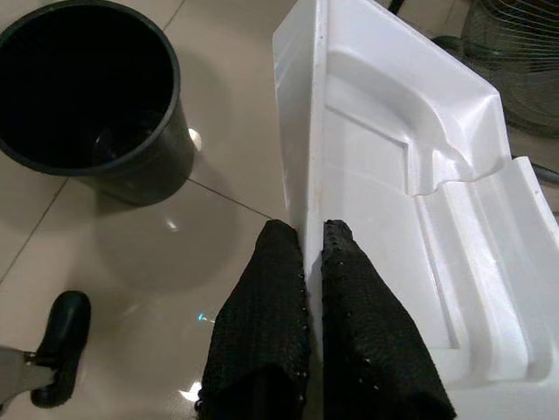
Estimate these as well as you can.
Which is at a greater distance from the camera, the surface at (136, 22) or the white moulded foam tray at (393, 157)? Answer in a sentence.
As for the surface at (136, 22) and the white moulded foam tray at (393, 157), the farther away is the surface at (136, 22).
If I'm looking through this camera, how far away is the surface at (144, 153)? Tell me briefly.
The surface at (144, 153) sits 17.8 inches from the camera.
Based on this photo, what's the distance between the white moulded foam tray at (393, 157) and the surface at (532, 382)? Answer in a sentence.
The real-world distance between the white moulded foam tray at (393, 157) and the surface at (532, 382) is approximately 4.8 inches.
